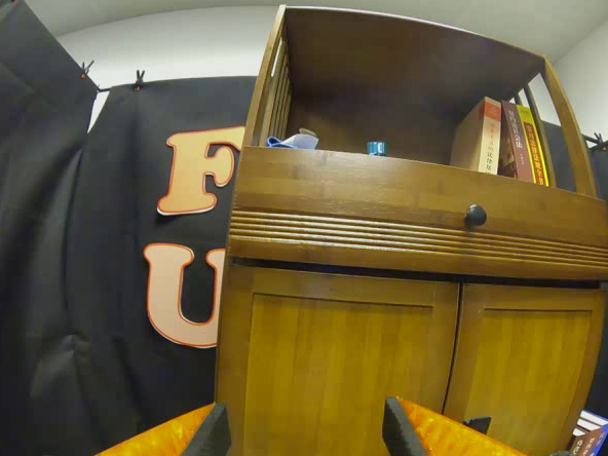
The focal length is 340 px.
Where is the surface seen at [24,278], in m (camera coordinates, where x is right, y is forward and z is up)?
(-0.746, 0.629, -0.130)

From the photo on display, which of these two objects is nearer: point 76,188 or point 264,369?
point 264,369

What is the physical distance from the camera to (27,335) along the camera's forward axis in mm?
591

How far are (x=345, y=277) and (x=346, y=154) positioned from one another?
0.570 ft

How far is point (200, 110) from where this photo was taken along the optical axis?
3.587ft

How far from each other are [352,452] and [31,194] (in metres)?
1.009

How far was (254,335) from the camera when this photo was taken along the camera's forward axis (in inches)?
13.86

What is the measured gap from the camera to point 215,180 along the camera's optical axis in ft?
3.189

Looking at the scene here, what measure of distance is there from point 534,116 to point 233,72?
111.1 cm

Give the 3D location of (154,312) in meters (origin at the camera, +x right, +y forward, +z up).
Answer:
(-0.451, 0.884, -0.281)

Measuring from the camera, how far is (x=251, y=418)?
32.9 cm

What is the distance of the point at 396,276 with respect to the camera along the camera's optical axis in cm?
36.8

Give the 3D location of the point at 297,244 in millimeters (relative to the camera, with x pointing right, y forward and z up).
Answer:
(-7, 363, -21)

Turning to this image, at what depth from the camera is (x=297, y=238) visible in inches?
14.39

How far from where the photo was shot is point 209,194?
3.144ft

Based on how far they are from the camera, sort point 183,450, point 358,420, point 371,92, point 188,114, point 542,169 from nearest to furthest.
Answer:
1. point 183,450
2. point 358,420
3. point 542,169
4. point 371,92
5. point 188,114

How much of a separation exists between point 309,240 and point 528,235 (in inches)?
11.74

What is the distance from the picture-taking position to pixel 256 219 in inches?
14.66

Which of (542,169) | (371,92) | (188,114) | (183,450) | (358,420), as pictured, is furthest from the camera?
(188,114)

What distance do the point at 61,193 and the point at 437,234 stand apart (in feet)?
3.398

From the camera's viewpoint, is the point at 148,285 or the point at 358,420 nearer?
the point at 358,420

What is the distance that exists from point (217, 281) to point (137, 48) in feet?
4.600

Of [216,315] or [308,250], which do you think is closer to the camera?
[308,250]
